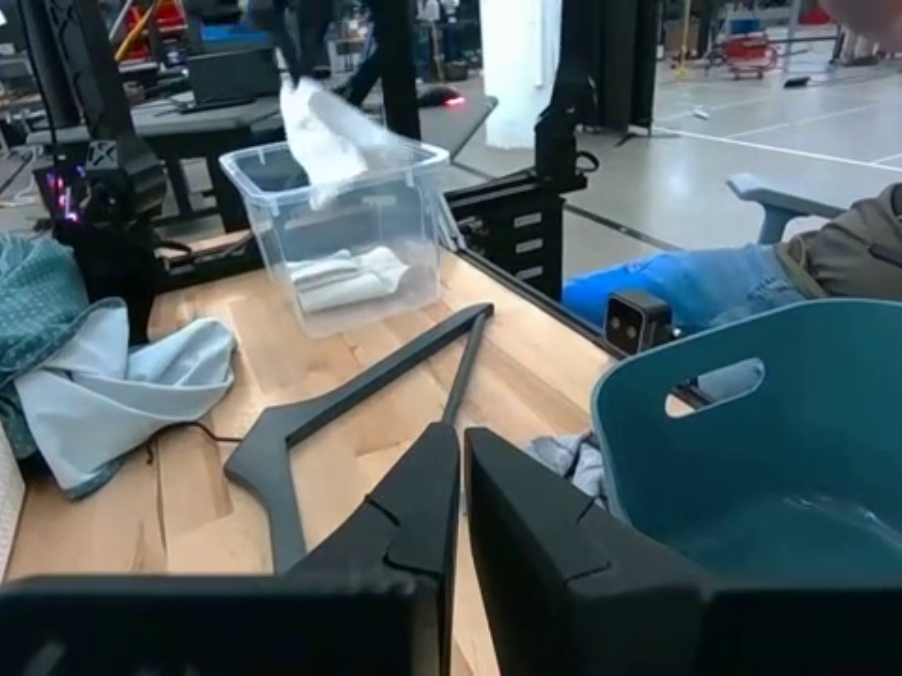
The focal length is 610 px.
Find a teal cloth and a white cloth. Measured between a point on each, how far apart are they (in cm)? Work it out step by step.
Teal cloth: at (12, 275), depth: about 52.2 cm
White cloth: at (111, 391), depth: about 44.8 cm
Offset in the image plane: about 15.5 cm
Depth offset = 52.2 - 44.8 = 7.4 cm
Total distance = sqrt(offset in the image plane^2 + depth offset^2) = sqrt(15.5^2 + 7.4^2) = 17.2 cm
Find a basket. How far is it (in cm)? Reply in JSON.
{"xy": [818, 481], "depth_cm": 35.2}
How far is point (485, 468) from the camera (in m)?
0.088
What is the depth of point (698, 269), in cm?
80.0
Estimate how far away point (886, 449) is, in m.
0.322
